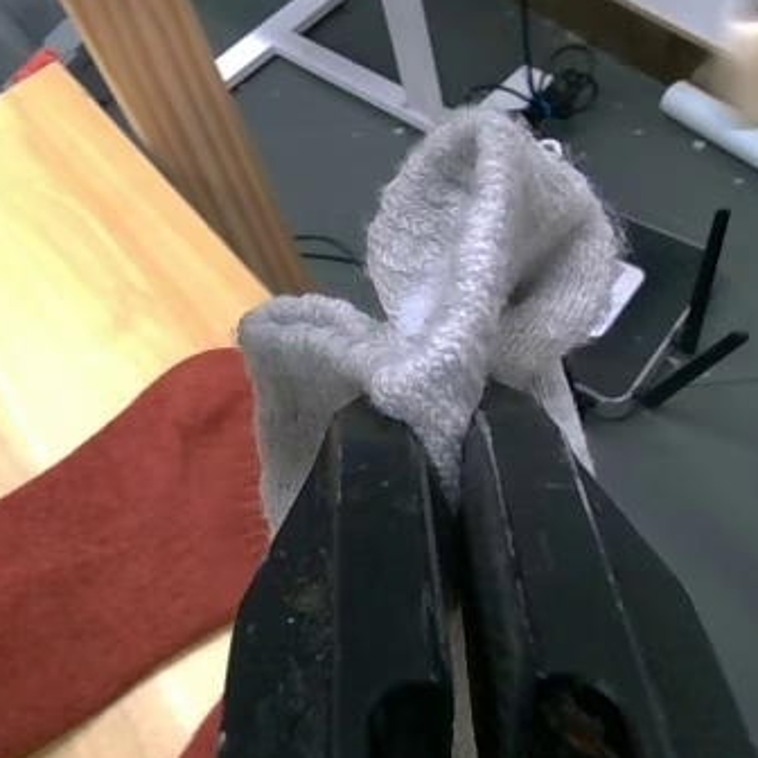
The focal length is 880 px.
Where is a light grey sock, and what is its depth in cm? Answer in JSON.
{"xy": [477, 262], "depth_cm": 9.3}
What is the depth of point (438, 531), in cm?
7.7
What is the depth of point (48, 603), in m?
0.27
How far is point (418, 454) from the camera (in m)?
0.08
